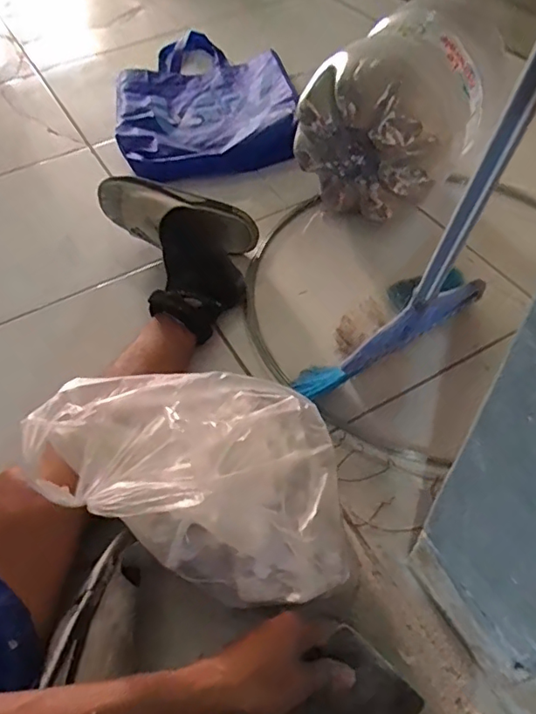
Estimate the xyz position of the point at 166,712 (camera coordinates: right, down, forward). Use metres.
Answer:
(-0.067, 0.233, 0.349)

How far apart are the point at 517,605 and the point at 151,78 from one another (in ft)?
4.04

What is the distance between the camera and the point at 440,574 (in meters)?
0.47

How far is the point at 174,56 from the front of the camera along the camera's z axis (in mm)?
1278

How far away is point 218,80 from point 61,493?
1.11m

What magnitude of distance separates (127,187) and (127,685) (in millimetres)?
641

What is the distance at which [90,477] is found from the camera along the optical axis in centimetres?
42.5

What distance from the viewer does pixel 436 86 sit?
690 millimetres

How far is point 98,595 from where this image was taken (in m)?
0.46

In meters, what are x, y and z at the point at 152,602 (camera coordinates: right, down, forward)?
(-0.112, 0.239, 0.518)

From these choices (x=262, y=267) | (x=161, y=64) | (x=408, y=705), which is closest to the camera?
(x=408, y=705)

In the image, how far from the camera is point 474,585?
0.42 metres

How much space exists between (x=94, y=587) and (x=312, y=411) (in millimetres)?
245

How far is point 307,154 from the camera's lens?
2.675 feet

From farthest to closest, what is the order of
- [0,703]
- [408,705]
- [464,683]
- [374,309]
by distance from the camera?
[374,309], [464,683], [408,705], [0,703]

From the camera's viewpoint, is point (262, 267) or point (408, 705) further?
point (262, 267)

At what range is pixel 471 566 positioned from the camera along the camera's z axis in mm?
410

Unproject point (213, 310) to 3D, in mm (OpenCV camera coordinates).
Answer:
(-76, -64, 742)

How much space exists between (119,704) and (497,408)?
297mm

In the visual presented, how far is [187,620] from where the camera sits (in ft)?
1.77

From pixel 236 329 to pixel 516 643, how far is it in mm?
490

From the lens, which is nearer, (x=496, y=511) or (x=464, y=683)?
(x=496, y=511)

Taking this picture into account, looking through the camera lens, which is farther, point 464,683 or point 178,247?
point 178,247
